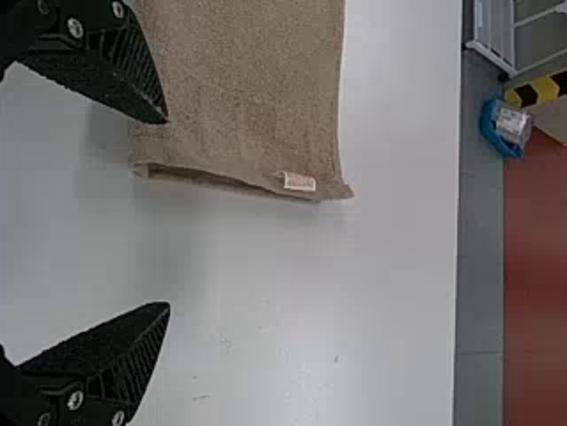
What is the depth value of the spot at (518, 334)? 192.6 cm
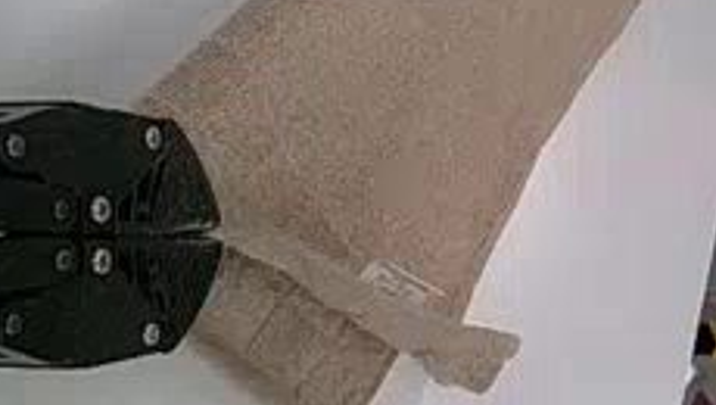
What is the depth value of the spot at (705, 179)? 57.0 cm
